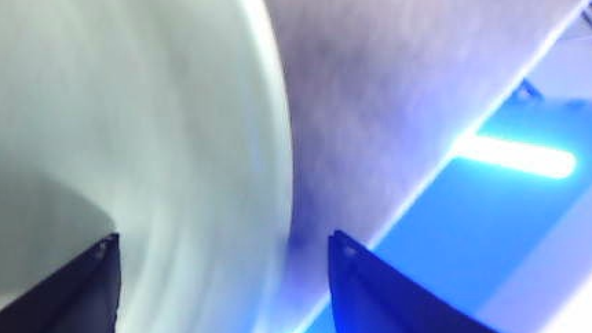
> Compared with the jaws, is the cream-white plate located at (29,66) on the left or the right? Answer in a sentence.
Relative to the end effector, the cream-white plate located at (29,66) falls on the left.
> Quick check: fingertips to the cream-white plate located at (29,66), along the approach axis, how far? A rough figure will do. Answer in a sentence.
In the gripper's forward direction, the gap from the tips to the cream-white plate located at (29,66) measures 0.01 m.
